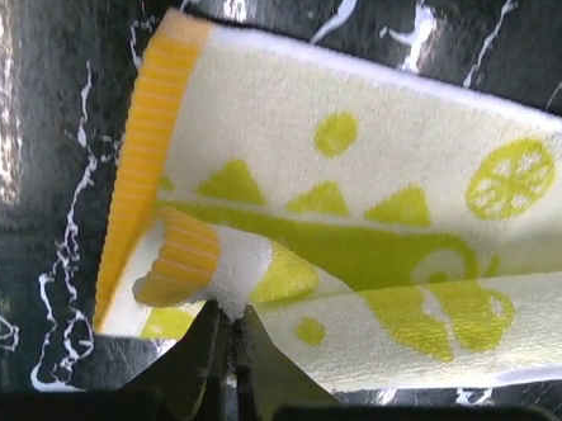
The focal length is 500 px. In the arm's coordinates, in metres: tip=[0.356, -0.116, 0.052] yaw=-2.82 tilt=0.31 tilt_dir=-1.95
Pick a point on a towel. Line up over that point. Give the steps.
Towel: pixel (416, 231)
Spot straight below the gripper: (232, 309)
Gap right in the picture ≈ 0.079 m
Gap up in the picture ≈ -0.003 m
Picture right, in the arm's axes = (cos(yaw), sin(yaw)) = (cos(-2.82), sin(-2.82)) = (-0.949, -0.316)
Picture up, in the arm's axes = (-sin(yaw), cos(yaw)) = (0.316, -0.949)
Move = gap right × picture right + gap up × picture up = 0.079 × (-0.949, -0.316) + (-0.003) × (0.316, -0.949) = (-0.076, -0.022) m
Target = tip + move = (0.356, -0.116) + (-0.076, -0.022) = (0.280, -0.138) m
Distance to move = √((-0.076)² + (-0.022)²) = 0.079 m
Lined up to begin with (within 0.02 m)? 0.079 ≥ 0.02, so no
